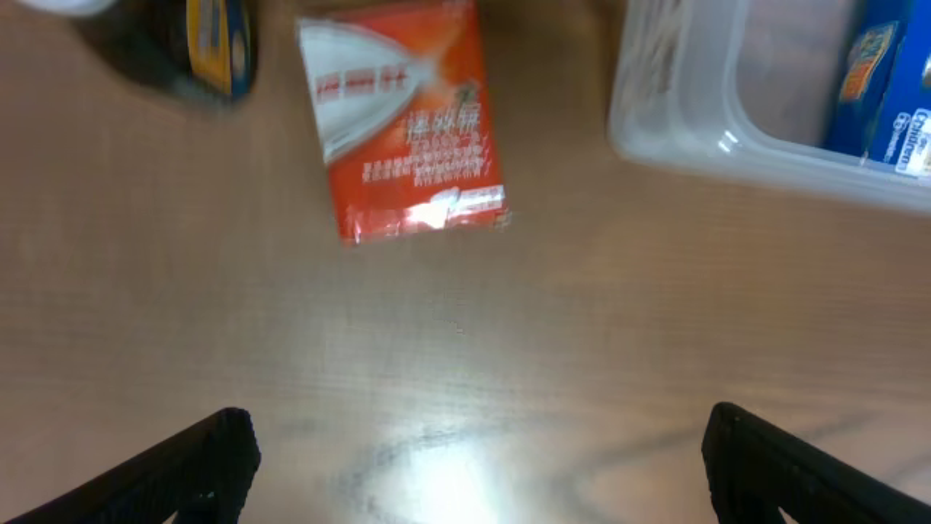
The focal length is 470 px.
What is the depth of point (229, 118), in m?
0.208
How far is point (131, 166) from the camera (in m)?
0.206
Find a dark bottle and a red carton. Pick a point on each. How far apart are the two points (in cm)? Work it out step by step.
Dark bottle: at (182, 44), depth: about 14.4 cm
Red carton: at (405, 124), depth: about 18.2 cm
Offset in the image plane: about 6.5 cm
Depth offset = 18.2 - 14.4 = 3.8 cm
Distance = sqrt(offset in the image plane^2 + depth offset^2) = sqrt(6.5^2 + 3.8^2) = 7.5 cm
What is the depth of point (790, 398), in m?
0.259
